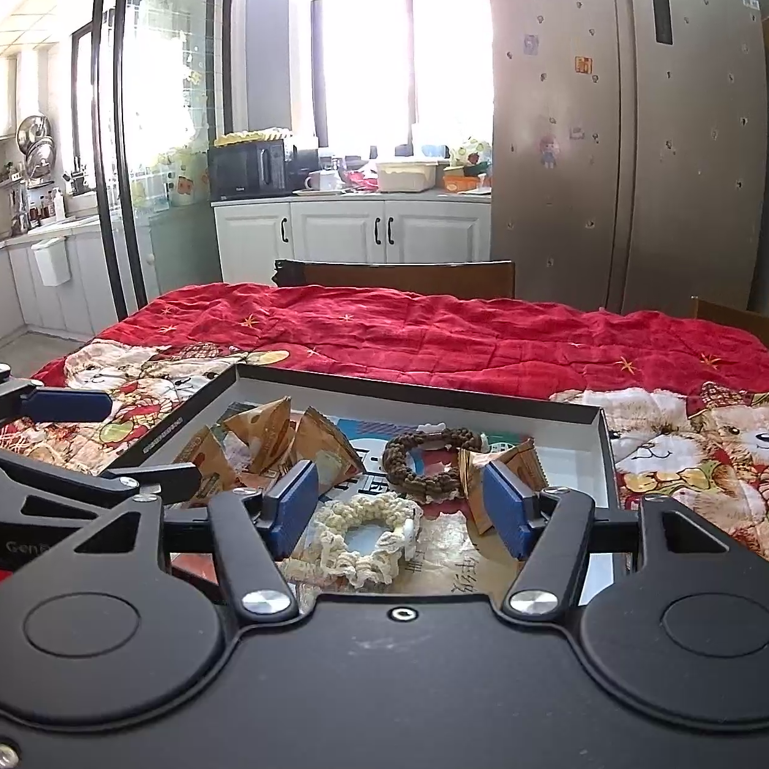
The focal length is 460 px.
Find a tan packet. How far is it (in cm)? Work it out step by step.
Pixel: (263, 427)
Opposite edges: (254, 408), (282, 456)
Span in pixels = √((282 - 254)² + (456 - 408)²) = 56 px
Real span ≈ 4.0 cm
Distance from the camera = focal length · real span / span in pixels = 460 · 4.0 / 56 = 32.9 cm
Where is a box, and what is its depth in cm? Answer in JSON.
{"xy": [569, 436], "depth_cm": 32.9}
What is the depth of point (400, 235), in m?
1.834
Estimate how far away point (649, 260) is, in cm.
124.9
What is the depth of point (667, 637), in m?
0.043
